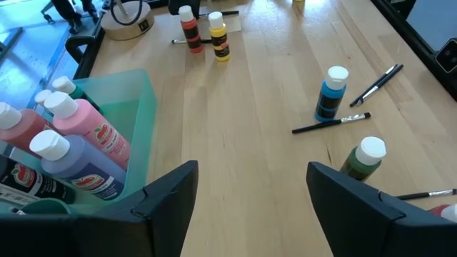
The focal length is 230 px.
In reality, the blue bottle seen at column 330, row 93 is 3.3 centimeters wide.
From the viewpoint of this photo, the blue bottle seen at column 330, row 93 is 34.0 centimeters away.
